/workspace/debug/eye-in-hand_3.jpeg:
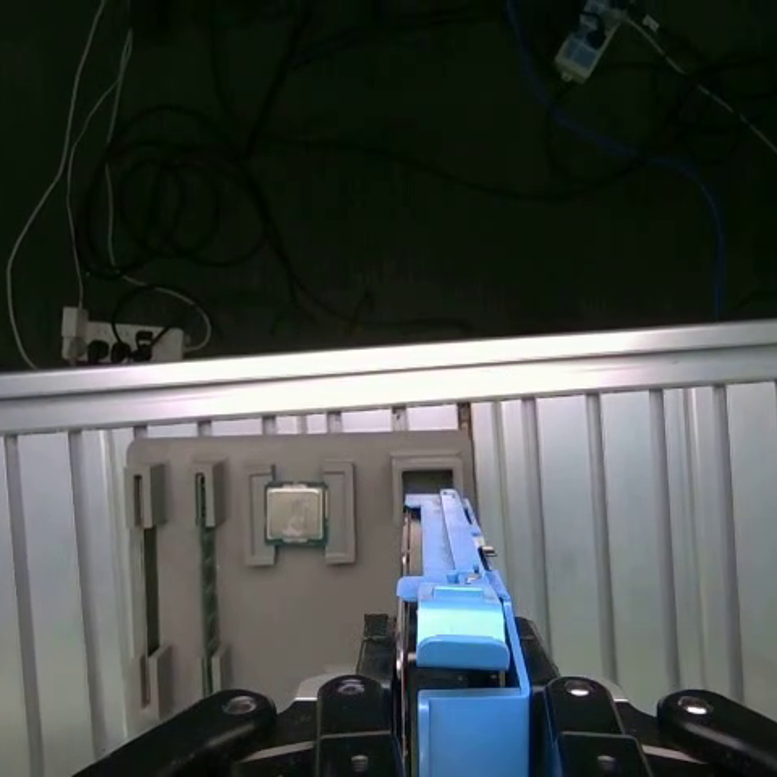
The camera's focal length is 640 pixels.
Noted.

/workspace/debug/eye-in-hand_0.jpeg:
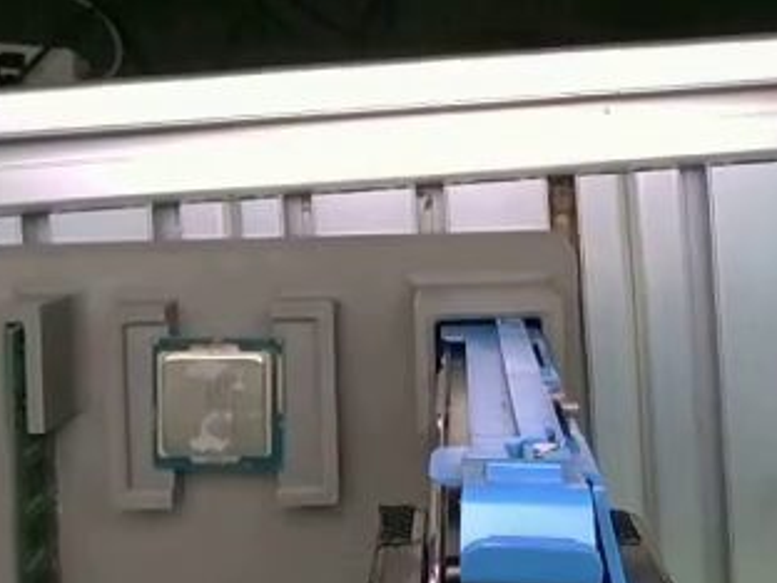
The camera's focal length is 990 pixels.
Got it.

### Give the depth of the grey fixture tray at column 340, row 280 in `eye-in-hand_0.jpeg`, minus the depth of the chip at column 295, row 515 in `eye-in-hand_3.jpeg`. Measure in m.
-0.082

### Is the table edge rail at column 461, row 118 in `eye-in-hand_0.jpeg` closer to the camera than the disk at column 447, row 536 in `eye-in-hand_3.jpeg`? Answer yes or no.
no

